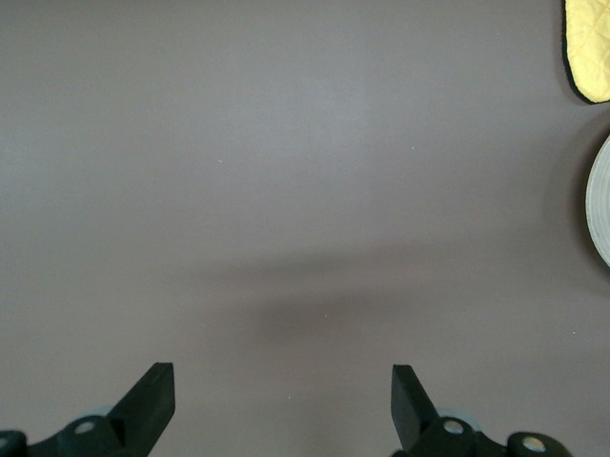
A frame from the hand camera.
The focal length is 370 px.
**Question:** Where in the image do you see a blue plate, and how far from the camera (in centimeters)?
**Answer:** The camera can't see the blue plate from here.

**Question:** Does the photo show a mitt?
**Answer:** yes

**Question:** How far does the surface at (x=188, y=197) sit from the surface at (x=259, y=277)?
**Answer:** 16.0 cm

